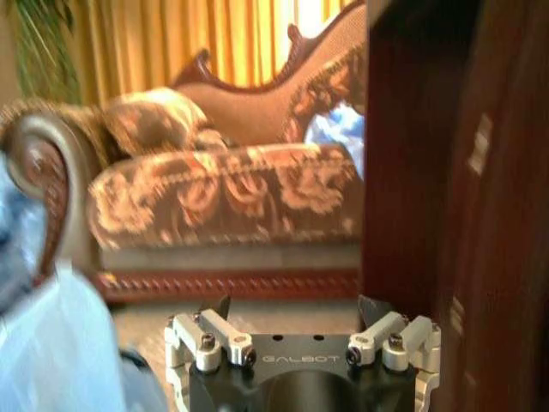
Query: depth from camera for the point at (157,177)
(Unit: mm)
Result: 901
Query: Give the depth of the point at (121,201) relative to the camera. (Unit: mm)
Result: 898
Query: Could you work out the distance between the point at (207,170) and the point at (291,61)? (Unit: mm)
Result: 1134
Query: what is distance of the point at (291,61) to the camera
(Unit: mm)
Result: 1787
